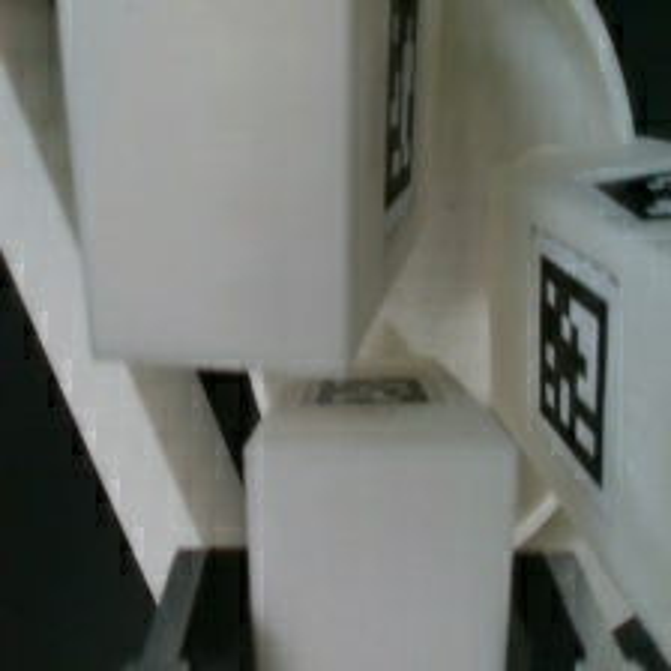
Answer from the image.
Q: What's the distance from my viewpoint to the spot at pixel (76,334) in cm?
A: 13.7 cm
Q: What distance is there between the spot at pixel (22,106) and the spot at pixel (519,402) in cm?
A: 13.4 cm
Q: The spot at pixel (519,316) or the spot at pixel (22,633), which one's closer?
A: the spot at pixel (519,316)
